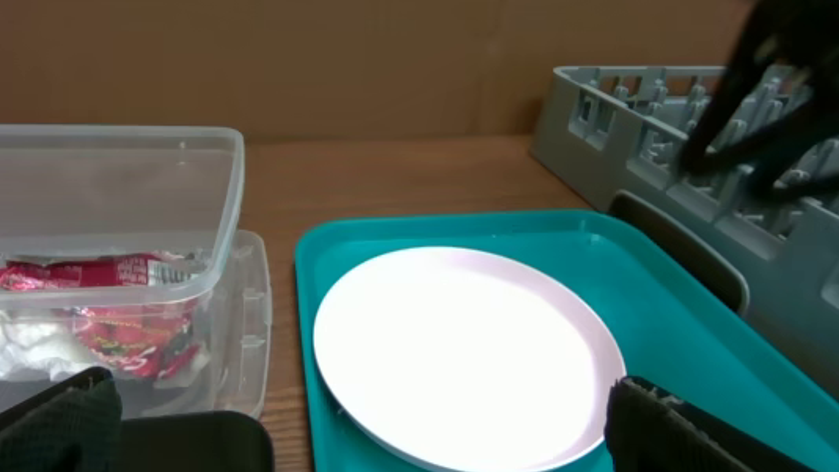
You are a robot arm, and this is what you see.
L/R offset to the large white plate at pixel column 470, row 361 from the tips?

right: 2.5in

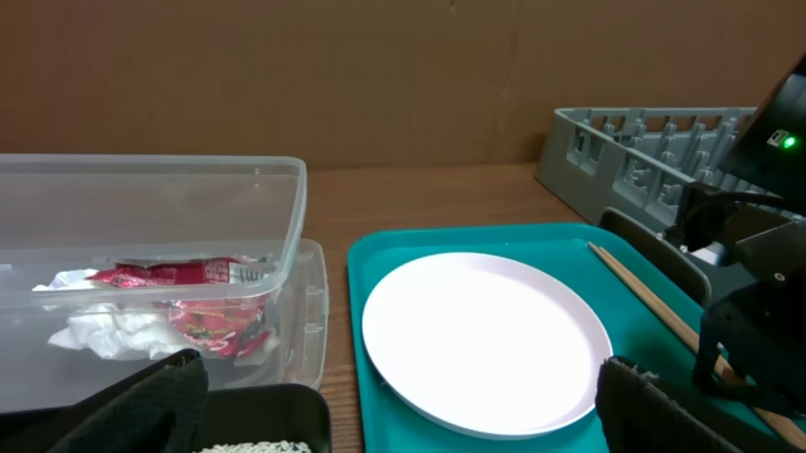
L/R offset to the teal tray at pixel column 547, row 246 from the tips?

right: 6.2in

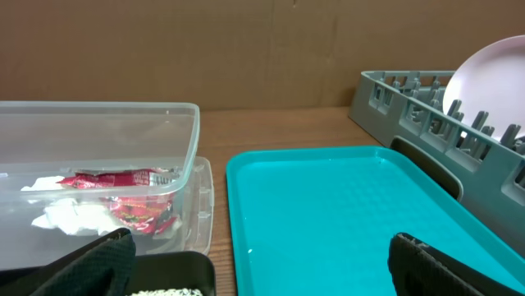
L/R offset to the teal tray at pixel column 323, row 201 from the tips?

right: 3.2in

